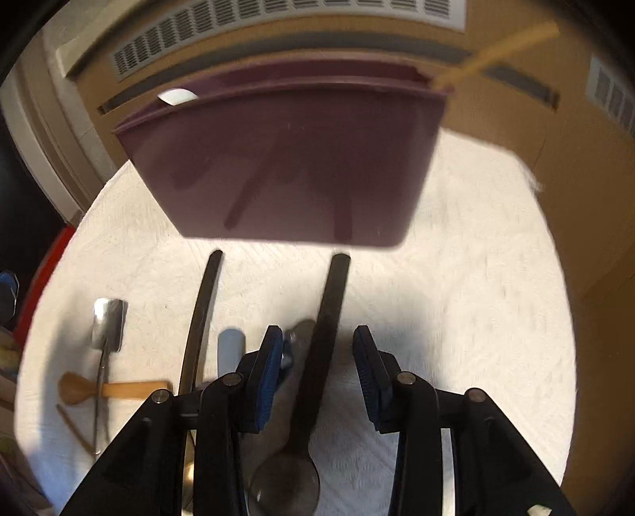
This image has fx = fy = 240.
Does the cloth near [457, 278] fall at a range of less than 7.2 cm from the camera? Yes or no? no
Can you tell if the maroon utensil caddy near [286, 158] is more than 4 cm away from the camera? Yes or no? yes
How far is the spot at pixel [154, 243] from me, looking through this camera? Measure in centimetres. 17.8 cm
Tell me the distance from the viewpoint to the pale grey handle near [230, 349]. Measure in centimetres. 12.4 cm
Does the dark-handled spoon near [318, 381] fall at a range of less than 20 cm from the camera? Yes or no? yes
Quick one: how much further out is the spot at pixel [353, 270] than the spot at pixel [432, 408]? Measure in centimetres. 8.9 cm
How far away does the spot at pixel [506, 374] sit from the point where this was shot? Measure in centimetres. 10.2 cm
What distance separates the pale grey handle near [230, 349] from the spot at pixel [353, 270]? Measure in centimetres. 8.6 cm
